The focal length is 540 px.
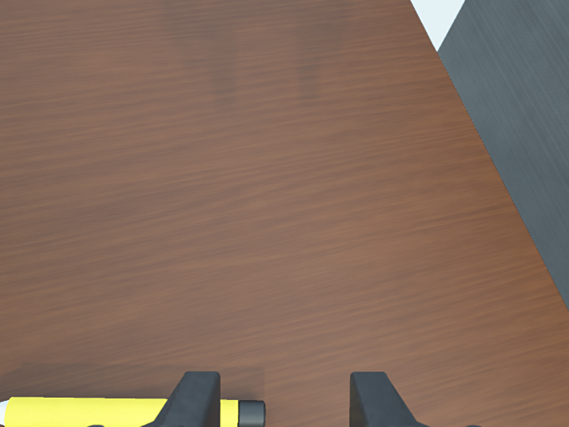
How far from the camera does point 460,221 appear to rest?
30.7 cm

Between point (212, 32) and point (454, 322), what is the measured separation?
227 millimetres

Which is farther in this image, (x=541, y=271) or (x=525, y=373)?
(x=541, y=271)

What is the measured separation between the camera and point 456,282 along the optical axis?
11.41 inches

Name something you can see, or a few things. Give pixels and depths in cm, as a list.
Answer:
- marker [113,412]: 22.8 cm

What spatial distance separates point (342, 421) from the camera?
0.251 m

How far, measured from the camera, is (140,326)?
0.846ft

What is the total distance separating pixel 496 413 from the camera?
0.262m

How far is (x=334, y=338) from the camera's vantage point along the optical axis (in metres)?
0.268

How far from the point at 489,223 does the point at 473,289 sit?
4.3cm

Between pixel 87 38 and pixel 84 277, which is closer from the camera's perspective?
pixel 84 277

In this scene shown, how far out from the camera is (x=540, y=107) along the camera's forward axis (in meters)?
0.662

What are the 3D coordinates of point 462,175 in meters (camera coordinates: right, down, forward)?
(0.106, -0.022, 0.321)

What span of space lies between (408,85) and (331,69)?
0.051m

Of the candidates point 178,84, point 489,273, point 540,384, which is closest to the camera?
point 540,384

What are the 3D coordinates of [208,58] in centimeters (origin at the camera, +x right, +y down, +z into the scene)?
(-4.7, -9.7, 33.5)

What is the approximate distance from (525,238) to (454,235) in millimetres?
42

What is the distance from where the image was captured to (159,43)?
33.5 centimetres
